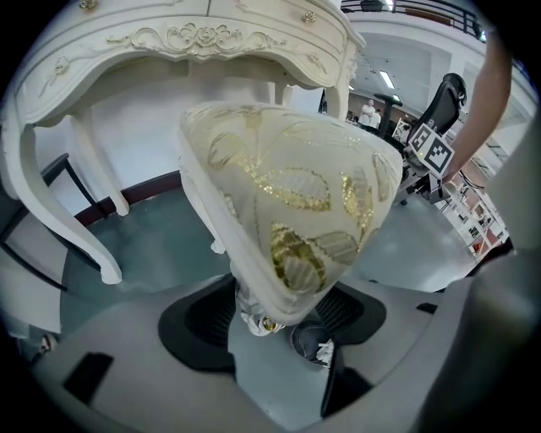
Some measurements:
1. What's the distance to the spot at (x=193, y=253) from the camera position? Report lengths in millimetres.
~418 millimeters
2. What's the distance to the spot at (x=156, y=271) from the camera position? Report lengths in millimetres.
~341 millimeters
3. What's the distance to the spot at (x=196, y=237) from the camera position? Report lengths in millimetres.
~464 millimeters
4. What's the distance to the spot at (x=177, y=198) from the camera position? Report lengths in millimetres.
~580 millimeters
